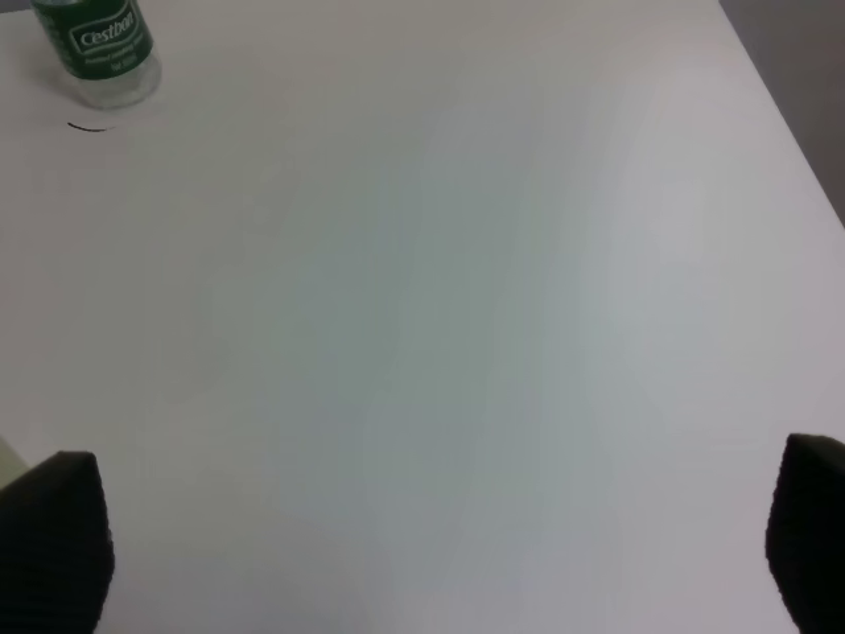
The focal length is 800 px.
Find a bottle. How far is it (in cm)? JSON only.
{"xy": [101, 38], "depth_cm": 45.2}
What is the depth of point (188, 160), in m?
0.461
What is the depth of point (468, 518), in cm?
34.1
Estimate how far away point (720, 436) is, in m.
0.371
